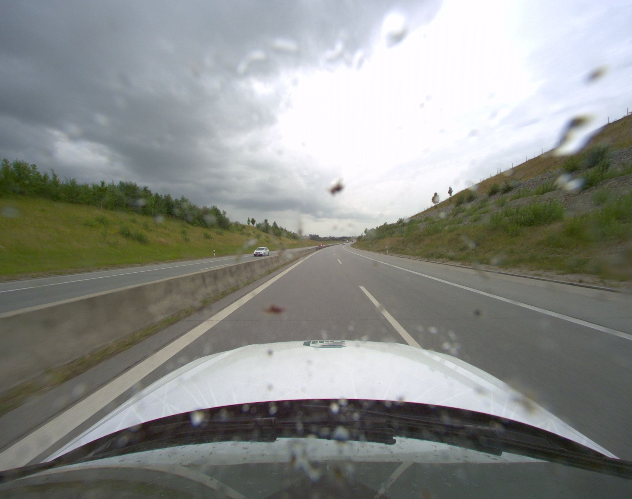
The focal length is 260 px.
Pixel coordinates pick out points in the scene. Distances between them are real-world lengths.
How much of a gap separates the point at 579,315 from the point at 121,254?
32.1 metres

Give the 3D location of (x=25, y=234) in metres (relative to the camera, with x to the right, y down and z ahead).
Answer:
(-22.86, -1.17, 20.62)

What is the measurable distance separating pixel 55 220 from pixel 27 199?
19.9ft

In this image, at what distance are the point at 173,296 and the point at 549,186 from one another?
1438 inches

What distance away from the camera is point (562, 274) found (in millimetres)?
10517

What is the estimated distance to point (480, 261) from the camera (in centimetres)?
1668

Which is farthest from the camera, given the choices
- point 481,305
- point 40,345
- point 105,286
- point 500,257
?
point 500,257

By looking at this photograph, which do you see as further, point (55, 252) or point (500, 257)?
point (55, 252)

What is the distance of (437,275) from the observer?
12294 millimetres

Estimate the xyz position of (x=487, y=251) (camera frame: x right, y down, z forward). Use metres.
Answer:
(12.29, 0.16, 18.09)

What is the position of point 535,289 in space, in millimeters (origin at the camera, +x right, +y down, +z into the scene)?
(7270, 1290, 8361)

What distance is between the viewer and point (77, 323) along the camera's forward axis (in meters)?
3.70

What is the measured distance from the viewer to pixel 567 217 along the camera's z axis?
15.4 m

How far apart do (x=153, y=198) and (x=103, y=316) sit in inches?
1947

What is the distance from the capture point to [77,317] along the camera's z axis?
3692 mm

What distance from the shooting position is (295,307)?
636 cm

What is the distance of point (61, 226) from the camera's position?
25.7 m

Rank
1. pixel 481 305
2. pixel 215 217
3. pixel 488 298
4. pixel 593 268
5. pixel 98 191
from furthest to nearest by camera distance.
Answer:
1. pixel 215 217
2. pixel 98 191
3. pixel 593 268
4. pixel 488 298
5. pixel 481 305

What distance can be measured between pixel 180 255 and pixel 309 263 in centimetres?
2102

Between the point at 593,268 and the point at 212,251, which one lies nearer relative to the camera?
the point at 593,268

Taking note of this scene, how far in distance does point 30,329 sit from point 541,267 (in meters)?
16.9

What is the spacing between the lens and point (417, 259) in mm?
24840
